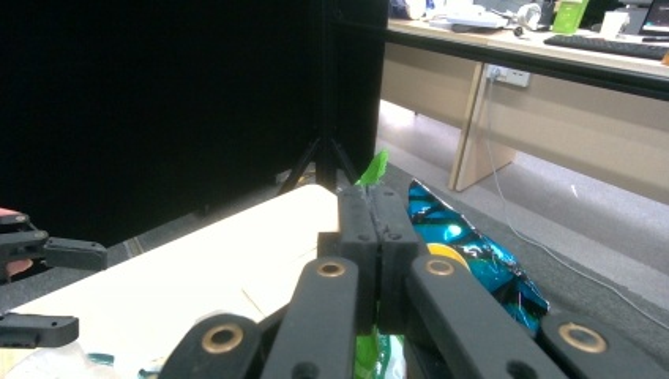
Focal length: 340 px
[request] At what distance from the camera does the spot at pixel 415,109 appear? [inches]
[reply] Roughly 69.4 inches.
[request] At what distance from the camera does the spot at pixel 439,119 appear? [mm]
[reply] Roughly 1674 millimetres.
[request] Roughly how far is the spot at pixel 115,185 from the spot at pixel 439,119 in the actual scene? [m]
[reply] Roughly 1.398 metres.
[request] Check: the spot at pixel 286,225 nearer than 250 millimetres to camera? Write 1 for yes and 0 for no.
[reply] 0
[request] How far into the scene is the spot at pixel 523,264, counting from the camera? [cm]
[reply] Roughly 135.3 centimetres.
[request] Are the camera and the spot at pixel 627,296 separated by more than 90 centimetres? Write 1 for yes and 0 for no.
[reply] 1
